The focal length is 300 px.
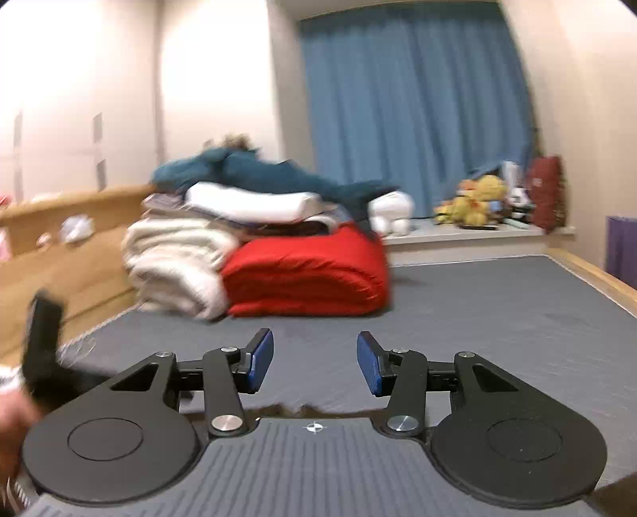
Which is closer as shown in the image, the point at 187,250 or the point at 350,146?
the point at 187,250

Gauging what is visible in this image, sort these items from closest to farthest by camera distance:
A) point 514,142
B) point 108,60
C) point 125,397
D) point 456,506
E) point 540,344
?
point 456,506 → point 125,397 → point 540,344 → point 108,60 → point 514,142

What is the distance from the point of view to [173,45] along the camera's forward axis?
144.5 cm

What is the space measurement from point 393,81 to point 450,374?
89.62 inches

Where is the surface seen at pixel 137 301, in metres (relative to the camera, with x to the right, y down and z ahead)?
(-0.911, 0.165, 1.327)

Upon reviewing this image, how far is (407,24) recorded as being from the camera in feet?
5.398

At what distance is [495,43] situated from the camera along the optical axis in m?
1.459

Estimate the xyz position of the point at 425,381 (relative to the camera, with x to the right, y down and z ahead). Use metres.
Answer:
(0.031, 0.032, 0.076)

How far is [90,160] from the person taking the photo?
112.5 cm

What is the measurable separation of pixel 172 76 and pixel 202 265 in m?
1.405

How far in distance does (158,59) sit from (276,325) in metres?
1.955

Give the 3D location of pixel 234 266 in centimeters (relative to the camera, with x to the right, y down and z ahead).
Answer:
(-29.0, -0.8, 103.5)

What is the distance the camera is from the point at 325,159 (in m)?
2.095

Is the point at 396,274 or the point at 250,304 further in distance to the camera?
the point at 396,274

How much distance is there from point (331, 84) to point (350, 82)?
150 mm

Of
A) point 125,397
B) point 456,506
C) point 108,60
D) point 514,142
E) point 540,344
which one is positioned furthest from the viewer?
point 514,142

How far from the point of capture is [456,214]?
149.5 centimetres

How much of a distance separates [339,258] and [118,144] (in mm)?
1396

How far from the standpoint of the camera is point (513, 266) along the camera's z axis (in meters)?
1.155

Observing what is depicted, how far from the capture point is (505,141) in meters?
1.674

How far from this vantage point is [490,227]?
1.352m

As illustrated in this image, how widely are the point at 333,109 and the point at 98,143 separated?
1604 millimetres

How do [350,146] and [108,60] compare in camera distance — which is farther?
[350,146]
